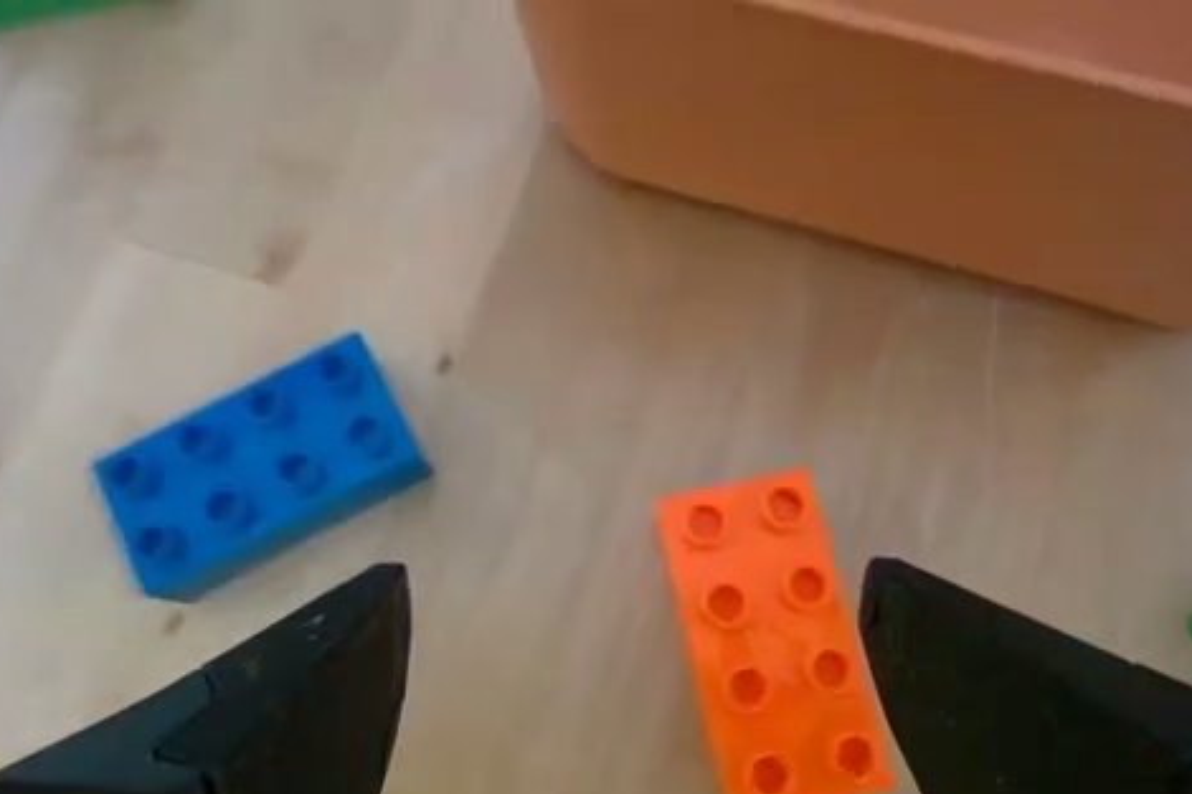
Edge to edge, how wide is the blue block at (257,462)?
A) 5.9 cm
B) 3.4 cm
B) 3.4 cm
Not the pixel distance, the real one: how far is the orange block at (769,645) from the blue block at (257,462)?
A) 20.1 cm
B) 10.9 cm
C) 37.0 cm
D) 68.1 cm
B) 10.9 cm
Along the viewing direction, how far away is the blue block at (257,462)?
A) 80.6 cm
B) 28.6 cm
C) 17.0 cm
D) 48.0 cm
C) 17.0 cm
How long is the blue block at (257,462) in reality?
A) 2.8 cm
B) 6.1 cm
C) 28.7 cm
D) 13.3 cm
B) 6.1 cm
